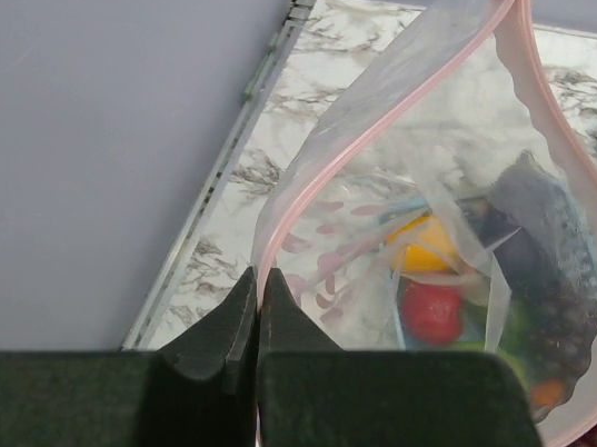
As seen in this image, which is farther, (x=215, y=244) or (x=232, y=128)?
(x=232, y=128)

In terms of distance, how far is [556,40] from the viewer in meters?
0.635

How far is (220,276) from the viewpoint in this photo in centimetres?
58.6

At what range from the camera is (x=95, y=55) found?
1.365ft

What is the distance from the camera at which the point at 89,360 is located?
3.2 centimetres

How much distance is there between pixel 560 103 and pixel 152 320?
0.631m

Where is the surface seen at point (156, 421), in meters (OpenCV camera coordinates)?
(-0.012, 0.017, 0.036)

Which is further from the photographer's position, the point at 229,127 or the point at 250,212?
the point at 229,127

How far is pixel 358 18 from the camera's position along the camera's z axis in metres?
0.705

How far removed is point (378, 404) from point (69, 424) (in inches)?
0.85

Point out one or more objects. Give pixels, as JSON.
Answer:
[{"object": "zip-top bag", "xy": [392, 161]}]

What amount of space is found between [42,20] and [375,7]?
0.523 meters

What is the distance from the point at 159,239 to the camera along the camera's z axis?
2.030ft

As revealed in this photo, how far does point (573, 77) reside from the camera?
61.1cm

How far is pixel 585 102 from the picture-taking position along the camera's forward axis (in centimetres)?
59.4

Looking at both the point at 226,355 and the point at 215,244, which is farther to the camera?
the point at 215,244

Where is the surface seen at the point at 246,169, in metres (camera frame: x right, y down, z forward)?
(-0.077, -0.079, 0.638)

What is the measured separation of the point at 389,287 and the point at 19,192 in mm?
332
